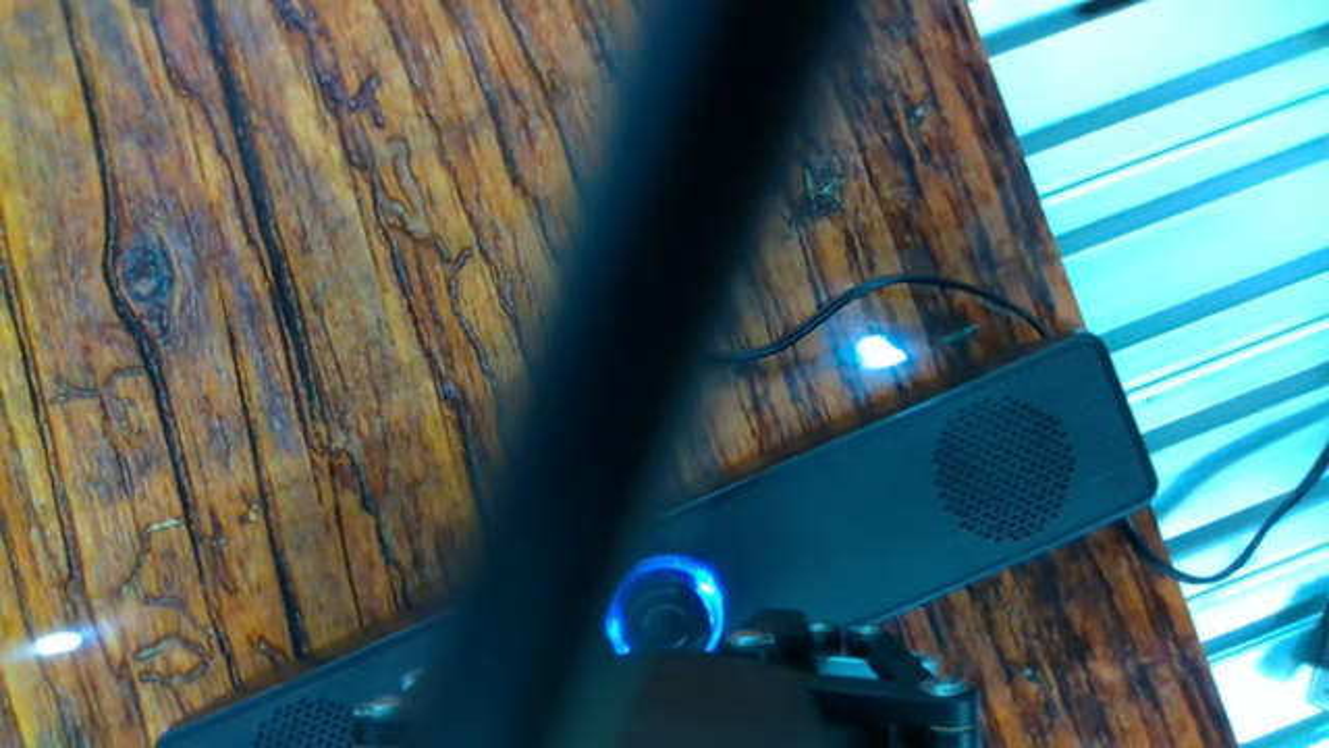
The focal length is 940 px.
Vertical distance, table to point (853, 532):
5 cm.
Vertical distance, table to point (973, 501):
6 cm.
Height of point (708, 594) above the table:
6 cm.
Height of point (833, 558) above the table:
5 cm.
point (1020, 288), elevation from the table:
0 cm.
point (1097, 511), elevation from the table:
5 cm.
